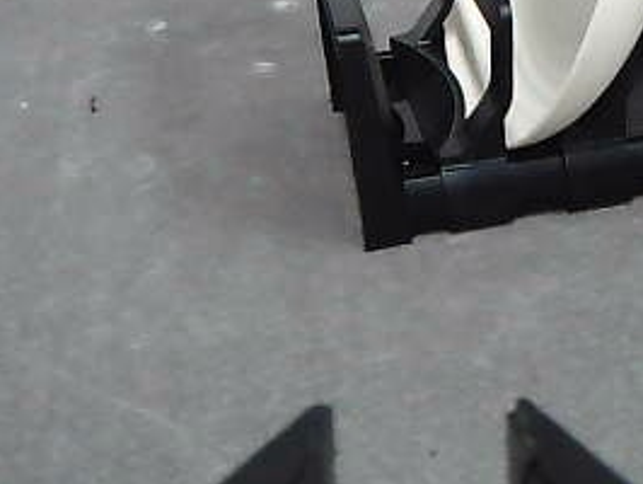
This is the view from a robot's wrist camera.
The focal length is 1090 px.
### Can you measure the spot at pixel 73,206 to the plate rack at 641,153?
21 centimeters

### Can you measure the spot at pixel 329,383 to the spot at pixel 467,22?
17 centimeters

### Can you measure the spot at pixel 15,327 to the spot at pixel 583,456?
28 centimeters

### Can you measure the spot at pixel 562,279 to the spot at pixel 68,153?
21 centimeters

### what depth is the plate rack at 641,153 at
36 centimeters

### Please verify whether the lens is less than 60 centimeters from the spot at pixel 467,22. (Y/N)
Y

